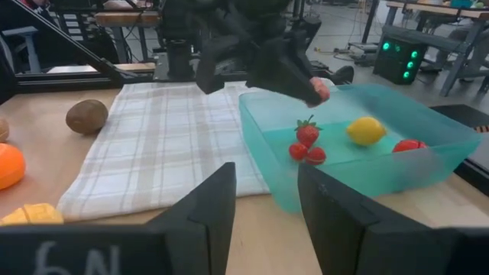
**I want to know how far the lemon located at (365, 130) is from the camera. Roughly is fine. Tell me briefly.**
The lemon located at (365, 130) sits about 363 mm away.

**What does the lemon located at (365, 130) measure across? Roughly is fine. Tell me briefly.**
Looks like 46 mm.

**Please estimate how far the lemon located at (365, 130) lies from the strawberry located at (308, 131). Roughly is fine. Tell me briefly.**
Roughly 84 mm.

